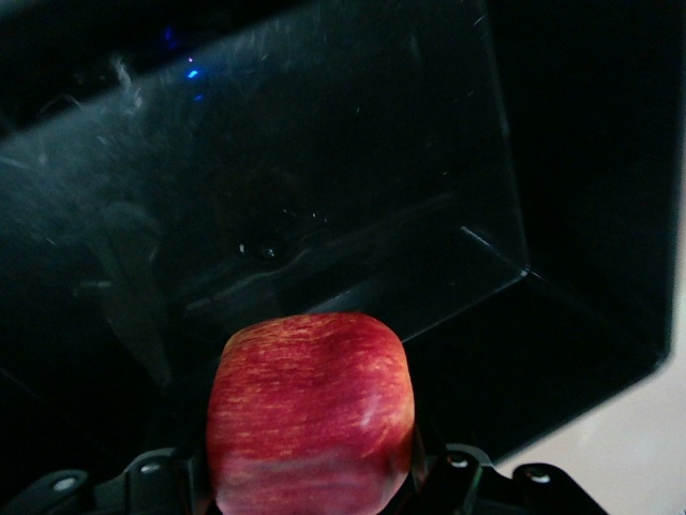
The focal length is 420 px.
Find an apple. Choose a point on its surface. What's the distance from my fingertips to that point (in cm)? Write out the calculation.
Where the fingertips would meet: at (320, 419), depth ≈ 16.4 cm
Apple: at (312, 412), depth ≈ 11.9 cm
Ahead = object depth − fingertip depth = 11.9 − 16.4 = -4.5 cm
Right of the fingertips ≈ 0.1 cm
Down from the fingertips ≈ -1.9 cm
Straight-line distance = √(ahead² + right² + down²) = √((-4.5)² + 0.1² + (-1.9)²) = 4.9 cm
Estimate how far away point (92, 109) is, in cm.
17.9
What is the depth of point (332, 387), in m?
0.124
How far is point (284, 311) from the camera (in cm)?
25.4
